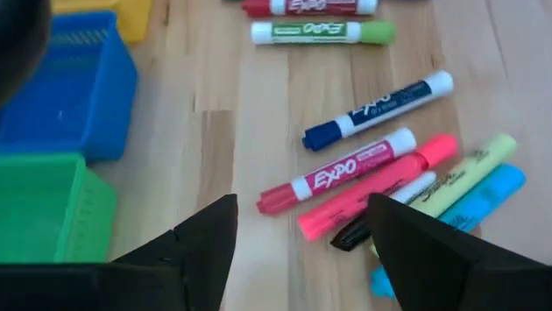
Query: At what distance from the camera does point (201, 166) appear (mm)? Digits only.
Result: 229
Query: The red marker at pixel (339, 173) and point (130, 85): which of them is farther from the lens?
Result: point (130, 85)
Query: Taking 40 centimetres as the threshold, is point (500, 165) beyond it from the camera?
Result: No
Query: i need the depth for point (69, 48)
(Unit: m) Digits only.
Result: 0.247
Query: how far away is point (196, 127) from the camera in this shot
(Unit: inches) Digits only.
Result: 9.5
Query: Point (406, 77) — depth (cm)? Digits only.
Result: 23.4
